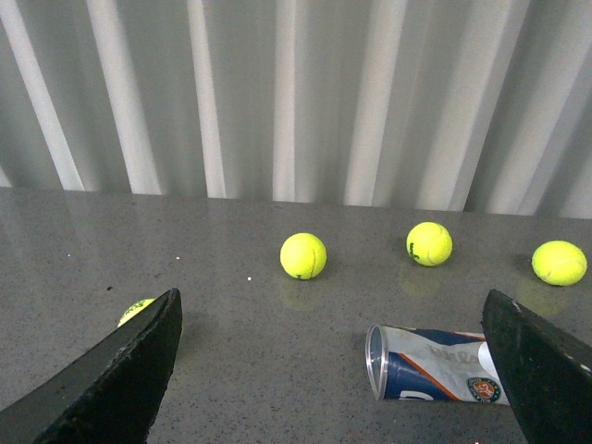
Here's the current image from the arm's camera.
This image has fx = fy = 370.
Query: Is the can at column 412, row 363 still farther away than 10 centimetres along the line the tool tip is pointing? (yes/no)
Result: yes
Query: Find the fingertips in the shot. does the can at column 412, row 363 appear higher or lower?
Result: lower
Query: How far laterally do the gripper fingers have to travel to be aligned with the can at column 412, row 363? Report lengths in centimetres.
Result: right 10.5
